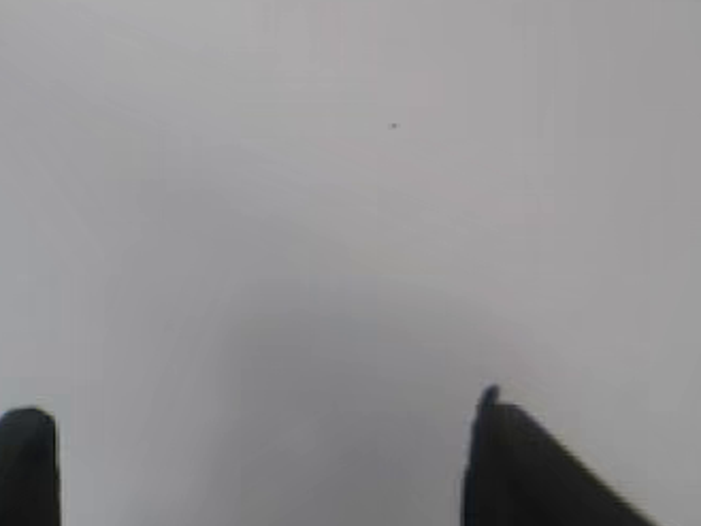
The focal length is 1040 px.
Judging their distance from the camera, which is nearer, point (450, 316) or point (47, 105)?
point (47, 105)

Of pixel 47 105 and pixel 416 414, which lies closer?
pixel 47 105

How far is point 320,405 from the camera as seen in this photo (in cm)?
33.9

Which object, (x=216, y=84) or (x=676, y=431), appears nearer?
(x=216, y=84)

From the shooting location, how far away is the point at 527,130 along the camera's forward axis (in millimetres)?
331

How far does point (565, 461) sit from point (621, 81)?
0.24 meters

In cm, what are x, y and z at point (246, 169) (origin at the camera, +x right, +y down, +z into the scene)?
(-3.2, -2.9, 32.2)

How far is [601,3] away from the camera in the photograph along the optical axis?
32.7cm

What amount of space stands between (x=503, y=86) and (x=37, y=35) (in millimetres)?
144

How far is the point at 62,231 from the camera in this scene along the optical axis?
12.54 inches

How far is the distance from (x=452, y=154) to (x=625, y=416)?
10.3 cm

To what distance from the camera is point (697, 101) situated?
33.6 centimetres

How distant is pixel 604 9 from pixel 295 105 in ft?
0.32

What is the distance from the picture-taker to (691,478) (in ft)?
1.18

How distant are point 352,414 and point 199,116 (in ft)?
0.35

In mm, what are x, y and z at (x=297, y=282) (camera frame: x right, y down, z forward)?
(-17, 6, 331)

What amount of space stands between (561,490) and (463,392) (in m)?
0.25

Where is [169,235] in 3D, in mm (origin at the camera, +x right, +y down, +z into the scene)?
(-56, -9, 323)

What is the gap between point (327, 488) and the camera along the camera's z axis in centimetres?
34.5

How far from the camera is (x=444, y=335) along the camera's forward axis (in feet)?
1.12

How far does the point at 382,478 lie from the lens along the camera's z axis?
0.35 metres
